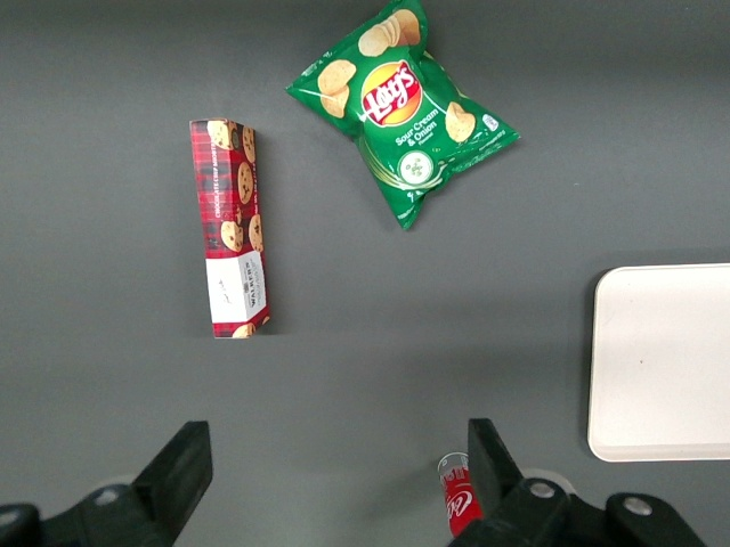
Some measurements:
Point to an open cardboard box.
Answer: No open cardboard box in view, so I can't say.
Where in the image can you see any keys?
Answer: I don't see the keys anywhere in the frame.
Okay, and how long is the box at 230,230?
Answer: 232 millimetres.
